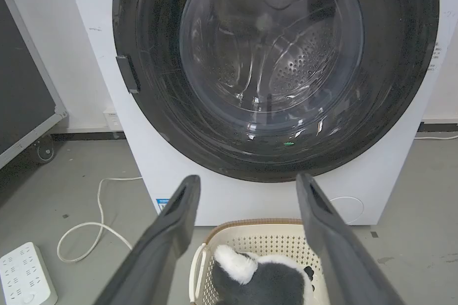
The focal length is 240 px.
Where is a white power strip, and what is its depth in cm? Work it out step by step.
Pixel: (30, 296)
Opposite edges: (4, 294), (49, 276)
Size in pixels = √((49 - 4)² + (294 - 276)²) = 48 px
Actual size ≈ 11.2 cm
Depth = focal length · actual size / size in pixels = 240 · 11.2 / 48 = 56.0 cm
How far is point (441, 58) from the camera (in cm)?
39.4
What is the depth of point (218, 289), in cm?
51.4
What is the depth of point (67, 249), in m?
0.696
